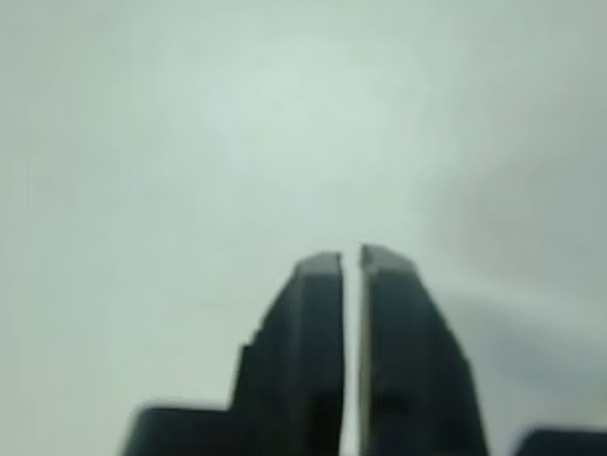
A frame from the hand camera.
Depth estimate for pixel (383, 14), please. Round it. 0.16 m.
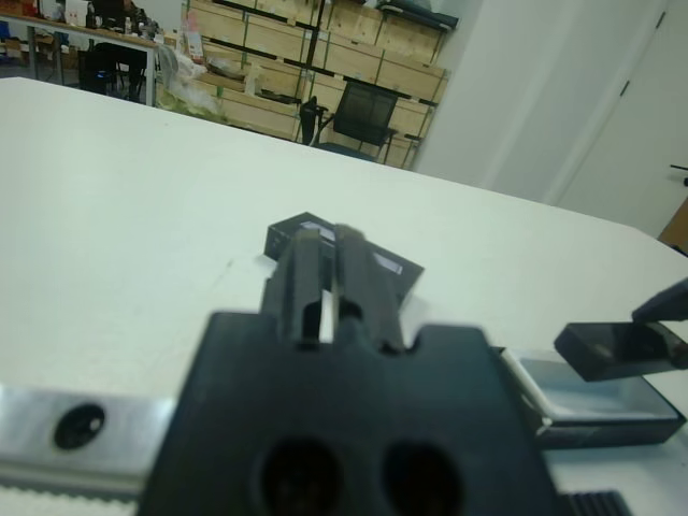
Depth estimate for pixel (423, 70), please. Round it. 2.38 m.
